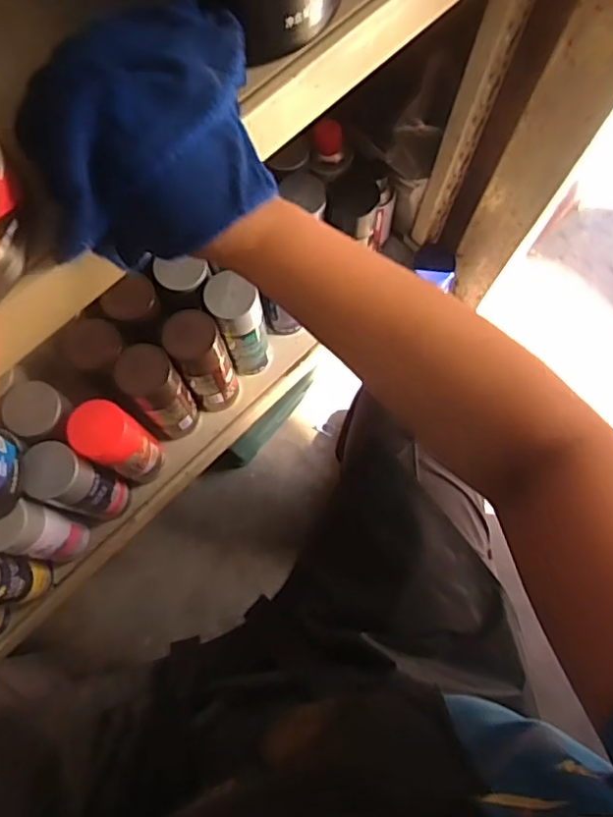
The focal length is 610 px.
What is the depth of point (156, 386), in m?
0.72
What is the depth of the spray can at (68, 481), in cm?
71.7
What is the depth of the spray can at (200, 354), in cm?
76.9
